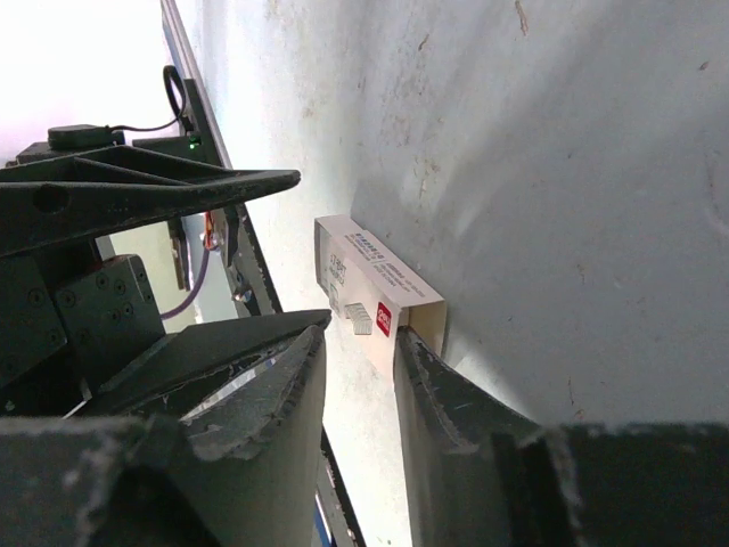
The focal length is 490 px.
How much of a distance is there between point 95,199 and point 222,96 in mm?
265

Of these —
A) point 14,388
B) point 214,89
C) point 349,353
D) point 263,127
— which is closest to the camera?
point 14,388

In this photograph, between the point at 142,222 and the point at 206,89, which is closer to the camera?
the point at 142,222

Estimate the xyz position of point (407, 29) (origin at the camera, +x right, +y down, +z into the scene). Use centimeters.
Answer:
(1.2, -6.9, 13.8)

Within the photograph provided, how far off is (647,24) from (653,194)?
2.7cm

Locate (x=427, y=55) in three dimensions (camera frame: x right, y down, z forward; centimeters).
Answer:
(1.7, -5.8, 13.1)

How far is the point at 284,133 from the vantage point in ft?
0.844

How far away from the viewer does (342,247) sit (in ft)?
0.555

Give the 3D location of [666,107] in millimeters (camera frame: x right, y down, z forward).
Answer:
(47, -26, 77)

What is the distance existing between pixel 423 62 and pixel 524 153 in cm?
4.6

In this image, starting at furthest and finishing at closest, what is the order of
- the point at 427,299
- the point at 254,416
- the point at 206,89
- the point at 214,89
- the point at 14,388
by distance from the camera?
the point at 206,89 → the point at 214,89 → the point at 14,388 → the point at 427,299 → the point at 254,416

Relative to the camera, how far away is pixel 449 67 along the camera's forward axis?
0.124m

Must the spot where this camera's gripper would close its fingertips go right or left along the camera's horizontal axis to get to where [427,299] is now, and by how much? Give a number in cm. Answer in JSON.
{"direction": "right", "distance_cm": 2.0}

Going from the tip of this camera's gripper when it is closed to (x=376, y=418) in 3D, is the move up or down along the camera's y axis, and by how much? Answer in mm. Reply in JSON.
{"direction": "down", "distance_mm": 45}

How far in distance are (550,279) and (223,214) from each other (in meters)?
0.354

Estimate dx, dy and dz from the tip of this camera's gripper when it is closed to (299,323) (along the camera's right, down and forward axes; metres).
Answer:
(-0.024, 0.001, 0.045)

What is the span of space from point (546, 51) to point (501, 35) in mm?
14

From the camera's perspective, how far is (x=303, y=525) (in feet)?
0.364

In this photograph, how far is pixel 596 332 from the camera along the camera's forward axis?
0.097 metres

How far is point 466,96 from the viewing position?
12.0 cm

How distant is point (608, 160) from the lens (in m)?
0.088

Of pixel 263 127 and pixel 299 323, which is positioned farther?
pixel 263 127

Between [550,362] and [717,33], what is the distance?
6.8cm

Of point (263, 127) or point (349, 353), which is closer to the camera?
point (349, 353)

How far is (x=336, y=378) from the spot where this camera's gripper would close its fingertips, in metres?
0.107

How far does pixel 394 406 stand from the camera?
191 mm

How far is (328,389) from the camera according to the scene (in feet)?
0.873
